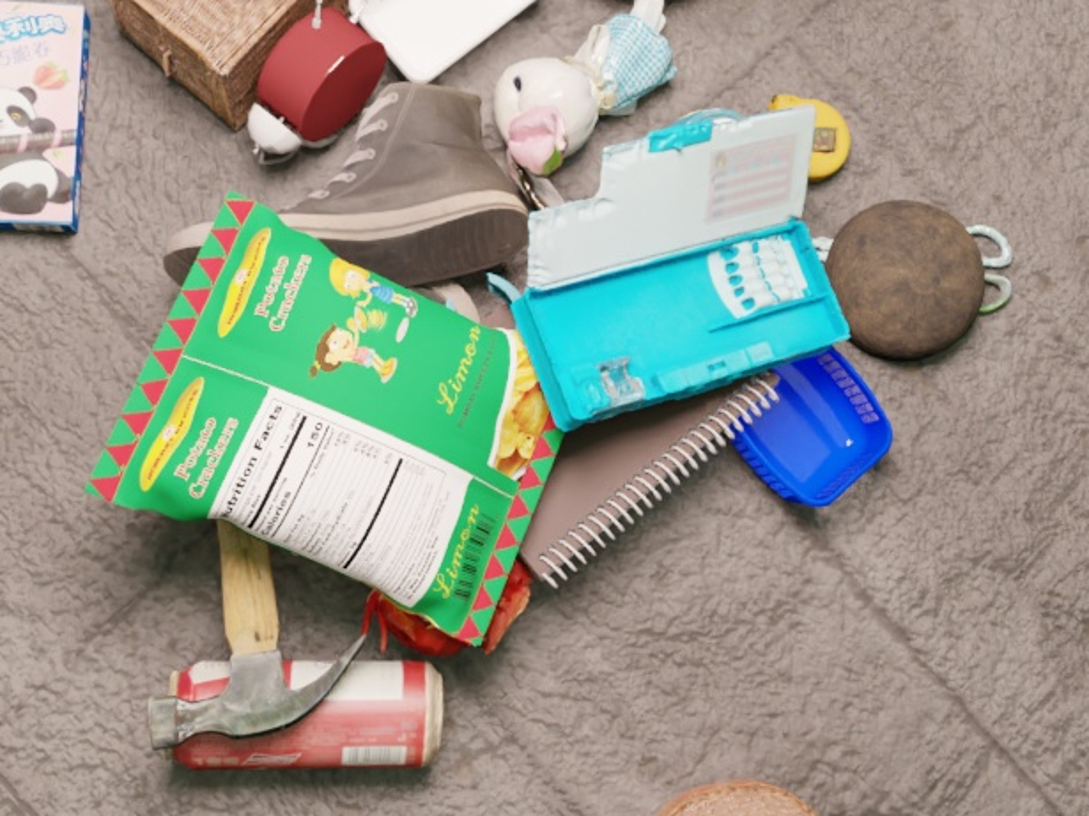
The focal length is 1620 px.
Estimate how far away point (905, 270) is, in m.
1.16
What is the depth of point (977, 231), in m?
1.21
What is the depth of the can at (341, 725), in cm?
104.1
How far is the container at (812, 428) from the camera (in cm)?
115.7
